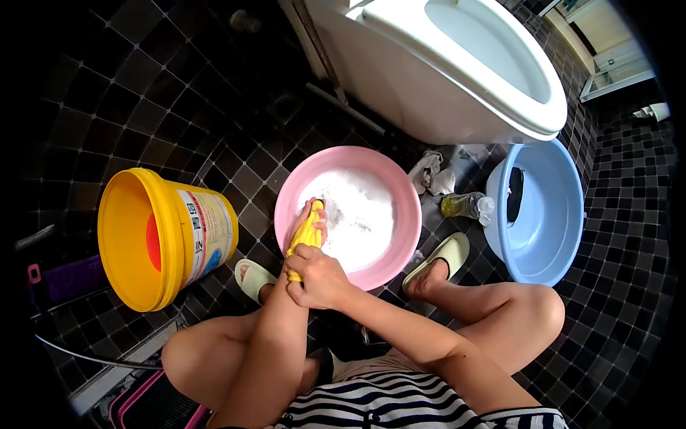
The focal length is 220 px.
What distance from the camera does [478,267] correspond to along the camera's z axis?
2.219 feet

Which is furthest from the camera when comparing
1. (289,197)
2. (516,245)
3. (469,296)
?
(516,245)

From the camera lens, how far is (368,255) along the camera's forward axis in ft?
2.05

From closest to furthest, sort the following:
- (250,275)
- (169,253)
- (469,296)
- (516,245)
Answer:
(169,253), (469,296), (250,275), (516,245)

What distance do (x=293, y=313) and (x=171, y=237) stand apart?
0.848ft

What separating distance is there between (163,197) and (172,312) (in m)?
0.62

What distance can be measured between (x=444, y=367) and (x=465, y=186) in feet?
1.94

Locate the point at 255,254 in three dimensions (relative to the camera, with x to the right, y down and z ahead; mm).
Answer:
(-374, 154, 808)

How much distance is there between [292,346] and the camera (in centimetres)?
28.3

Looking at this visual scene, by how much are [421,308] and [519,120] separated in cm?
61.5

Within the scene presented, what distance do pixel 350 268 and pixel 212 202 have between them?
428mm

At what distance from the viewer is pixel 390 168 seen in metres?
0.54

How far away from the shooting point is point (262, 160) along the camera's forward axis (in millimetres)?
626

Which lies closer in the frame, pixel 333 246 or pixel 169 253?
pixel 169 253

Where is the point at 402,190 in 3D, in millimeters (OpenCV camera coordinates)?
(137, -66, 554)

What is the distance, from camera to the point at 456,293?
432 millimetres

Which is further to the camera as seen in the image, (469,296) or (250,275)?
(250,275)

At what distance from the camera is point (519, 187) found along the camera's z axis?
2.185 feet

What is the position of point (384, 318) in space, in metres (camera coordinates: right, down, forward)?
(0.053, 0.155, 0.308)

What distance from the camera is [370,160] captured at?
0.53m

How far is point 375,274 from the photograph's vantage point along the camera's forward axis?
565 mm

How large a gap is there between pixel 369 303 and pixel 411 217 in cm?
29.3
